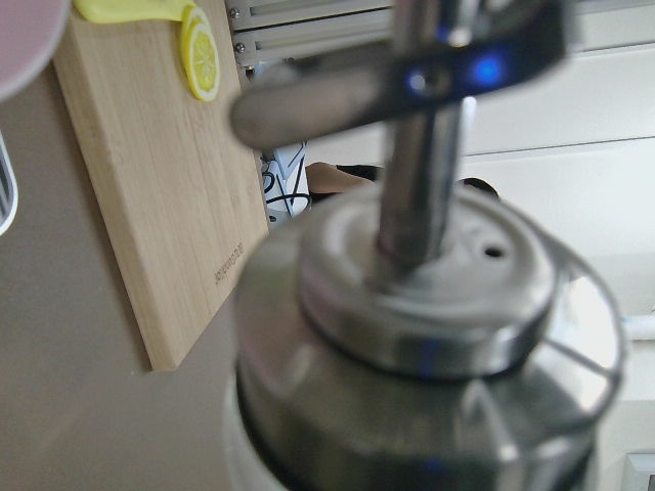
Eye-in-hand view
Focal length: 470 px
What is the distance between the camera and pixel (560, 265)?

About 0.117 metres.

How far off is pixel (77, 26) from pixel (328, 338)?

About 0.226 metres.

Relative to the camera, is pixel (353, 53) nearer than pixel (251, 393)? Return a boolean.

True

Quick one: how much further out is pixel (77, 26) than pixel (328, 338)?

About 0.132 metres.

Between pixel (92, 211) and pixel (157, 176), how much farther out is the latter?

About 0.041 metres.

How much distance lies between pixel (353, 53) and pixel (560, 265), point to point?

About 0.073 metres.

